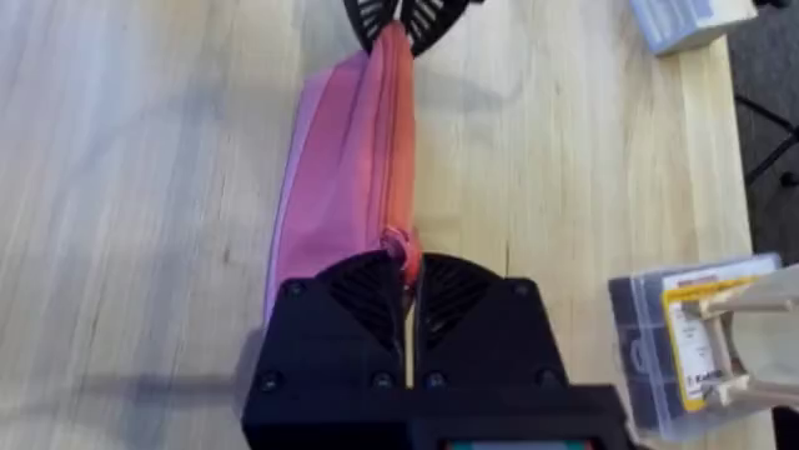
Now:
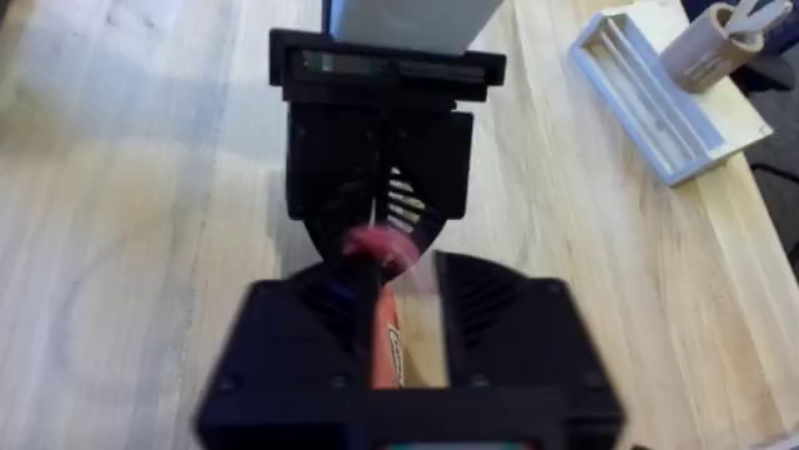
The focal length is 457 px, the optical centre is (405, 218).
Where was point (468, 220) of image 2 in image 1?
[474, 46]
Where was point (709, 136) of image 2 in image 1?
[701, 6]
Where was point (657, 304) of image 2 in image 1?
[622, 150]
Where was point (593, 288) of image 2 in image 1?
[572, 126]
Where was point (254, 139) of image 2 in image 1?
out of view
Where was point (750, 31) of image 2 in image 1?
out of view
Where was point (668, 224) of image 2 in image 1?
[646, 88]
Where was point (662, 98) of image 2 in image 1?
out of view
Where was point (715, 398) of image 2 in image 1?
[652, 230]
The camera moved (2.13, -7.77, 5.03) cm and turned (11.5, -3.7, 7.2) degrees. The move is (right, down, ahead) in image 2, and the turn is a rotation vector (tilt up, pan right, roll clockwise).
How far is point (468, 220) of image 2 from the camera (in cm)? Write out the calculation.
Same point in image 1: (474, 46)
Lens distortion: small
With the camera's turn undone = (474, 46) rotated by (-11.5, 3.7, -7.2) degrees = (484, 135)
Shift in y = 135 - 220 = -85 px
Pixels from centre = 135 - 218 = -83 px
Depth = (focal length · move down - pixels from centre · move ahead) / shift = (457 · (-7.77) - (-83) · 5.03) / (-85) = (-3550.89 - (-417.49)) / (-85) = -3133.4 / (-85) = 36.9 cm
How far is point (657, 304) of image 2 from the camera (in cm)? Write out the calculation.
Same point in image 1: (622, 150)
Lens distortion: small
With the camera's turn undone = (622, 150) rotated by (-11.5, 3.7, -7.2) degrees = (651, 212)
Shift in y = 212 - 304 = -92 px
Pixels from centre = 212 - 218 = -6 px
Depth = (focal length · move down - pixels from centre · move ahead) / shift = (457 · (-7.77) - (-6) · 5.03) / (-92) = (-3550.89 - (-30.18)) / (-92) = -3520.71 / (-92) = 38.3 cm
